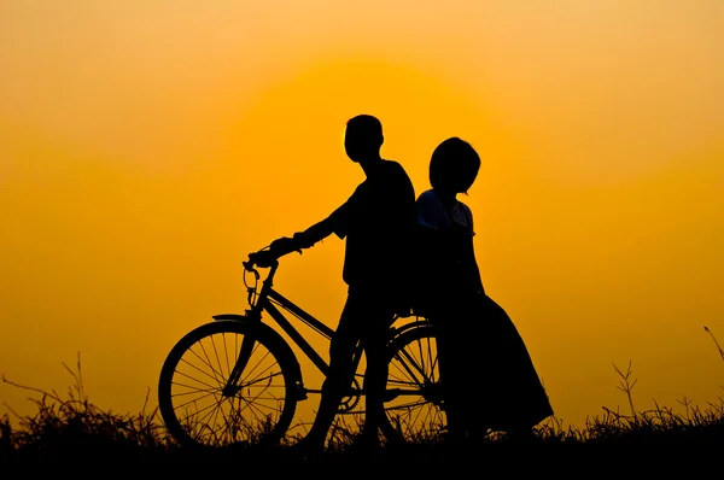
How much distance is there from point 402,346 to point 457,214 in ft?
4.32

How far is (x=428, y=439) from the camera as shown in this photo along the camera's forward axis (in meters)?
13.6

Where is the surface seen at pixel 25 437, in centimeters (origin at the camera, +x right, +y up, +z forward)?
(-179, -105, 1065)

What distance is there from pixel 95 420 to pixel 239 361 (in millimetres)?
3283

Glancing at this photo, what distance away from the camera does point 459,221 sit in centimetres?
1391

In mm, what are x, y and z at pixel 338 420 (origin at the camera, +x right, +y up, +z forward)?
(-162, -1241, 13781)

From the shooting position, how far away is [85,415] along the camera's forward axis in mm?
11023

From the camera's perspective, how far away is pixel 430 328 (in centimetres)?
1480

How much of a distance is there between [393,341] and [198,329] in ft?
5.07

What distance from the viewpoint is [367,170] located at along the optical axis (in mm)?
13648

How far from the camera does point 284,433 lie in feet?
44.4

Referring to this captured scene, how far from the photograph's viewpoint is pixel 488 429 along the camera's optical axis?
47.5 ft

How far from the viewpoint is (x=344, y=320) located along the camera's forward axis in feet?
45.4

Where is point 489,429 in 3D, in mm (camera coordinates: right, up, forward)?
(918, -1371, 14453)

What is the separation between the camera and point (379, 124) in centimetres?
1368
